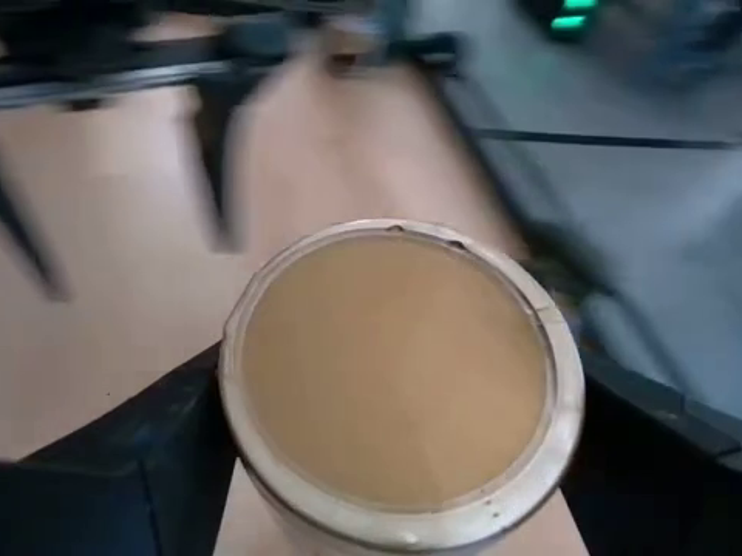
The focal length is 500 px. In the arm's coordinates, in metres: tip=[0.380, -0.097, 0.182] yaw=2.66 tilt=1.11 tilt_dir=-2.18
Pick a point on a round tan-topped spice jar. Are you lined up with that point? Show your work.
Round tan-topped spice jar: at (393, 371)
Where the gripper would land if it went straight down: (379, 363)
Gap right in the picture ~ -0.006 m, ignoring height (the point only appears right of the landing spot because of the viewpoint)
Gap up in the picture ~ -0.016 m
Picture right, in the arm's axes = (cos(yaw), sin(yaw)) = (cos(2.66), sin(2.66)) = (-0.886, 0.463)
Picture up, in the arm's axes = (-sin(yaw), cos(yaw)) = (-0.463, -0.886)
Move = gap right * picture right + gap up * picture up = -0.006 * (-0.886, 0.463) + (-0.016) * (-0.463, -0.886) = (0.013, 0.011) m
Goal = tip + move = (0.380, -0.097) + (0.013, 0.011) = (0.393, -0.086) m
Distance to move = sqrt(0.013**2 + 0.011**2) = 0.017 m
Lined up (within 0.02 m)? 0.017 < 0.02, so yes
